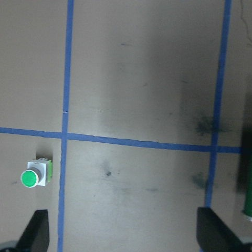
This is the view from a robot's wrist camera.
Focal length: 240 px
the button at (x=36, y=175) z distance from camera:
35.6 cm
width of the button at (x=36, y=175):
2.7 cm
